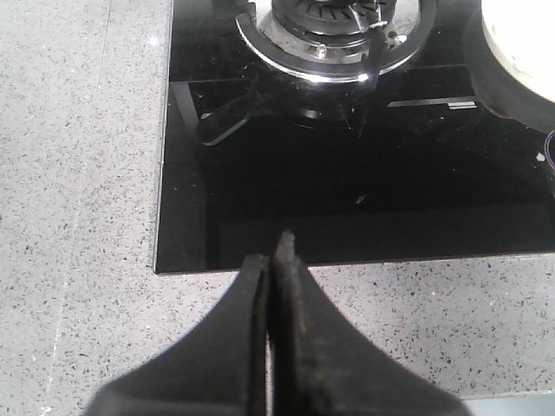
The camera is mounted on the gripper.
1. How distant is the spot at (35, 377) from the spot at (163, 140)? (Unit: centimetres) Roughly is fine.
18 cm.
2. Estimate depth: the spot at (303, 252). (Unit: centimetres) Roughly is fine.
29 cm.
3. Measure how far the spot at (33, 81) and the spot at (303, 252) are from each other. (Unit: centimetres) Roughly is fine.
28 cm.
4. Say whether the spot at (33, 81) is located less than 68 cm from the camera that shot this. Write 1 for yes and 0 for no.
1
